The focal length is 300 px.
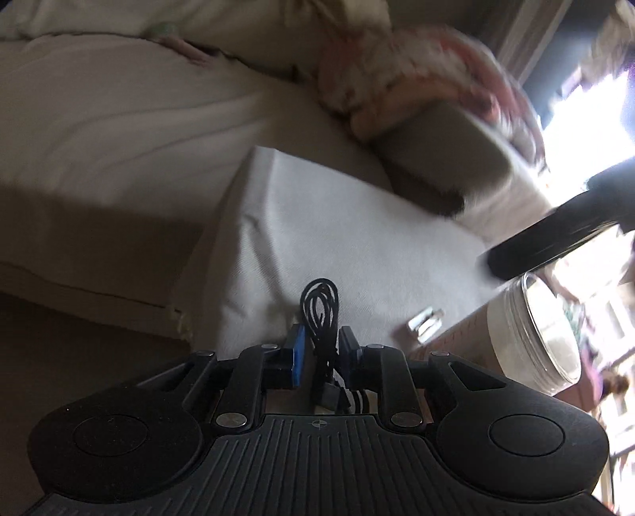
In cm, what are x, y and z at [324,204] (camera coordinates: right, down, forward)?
(0.5, -5.3, 25.7)

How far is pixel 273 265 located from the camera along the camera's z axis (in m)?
0.19

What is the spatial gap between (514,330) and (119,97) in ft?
1.72

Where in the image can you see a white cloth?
(337,237)

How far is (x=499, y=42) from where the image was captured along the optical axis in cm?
55.2

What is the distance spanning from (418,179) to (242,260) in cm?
38.5

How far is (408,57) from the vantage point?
1.525 feet

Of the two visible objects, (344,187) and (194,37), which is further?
(194,37)

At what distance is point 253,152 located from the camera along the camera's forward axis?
0.847 ft

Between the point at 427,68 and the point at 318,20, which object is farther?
the point at 318,20

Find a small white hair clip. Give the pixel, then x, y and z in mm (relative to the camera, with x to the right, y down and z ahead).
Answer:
(426, 322), at (86, 45, 225)

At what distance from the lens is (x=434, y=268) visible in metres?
0.28

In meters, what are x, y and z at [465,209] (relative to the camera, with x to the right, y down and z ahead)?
(0.171, -0.065, 0.316)

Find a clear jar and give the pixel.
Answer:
(532, 330)

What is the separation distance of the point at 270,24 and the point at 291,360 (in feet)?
2.68

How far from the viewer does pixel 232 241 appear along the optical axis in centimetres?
18.7

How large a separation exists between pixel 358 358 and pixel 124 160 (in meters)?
0.34

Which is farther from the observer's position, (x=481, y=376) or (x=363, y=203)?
(x=363, y=203)

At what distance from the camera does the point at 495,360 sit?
12.3 centimetres

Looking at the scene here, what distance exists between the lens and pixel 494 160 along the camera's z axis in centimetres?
32.8
